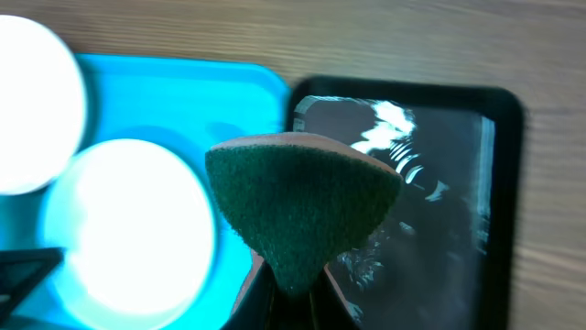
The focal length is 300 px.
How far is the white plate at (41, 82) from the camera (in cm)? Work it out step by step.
Real size ≈ 16.1 cm
Edges: (43, 26), (43, 186)
Size in the image = 186 - 26 = 160 px
Distance = focal length × real size / size in the image = 300 × 16.1 / 160 = 30.2 cm
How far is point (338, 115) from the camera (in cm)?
27.9
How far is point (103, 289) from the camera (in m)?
0.30
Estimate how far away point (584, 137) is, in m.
0.25
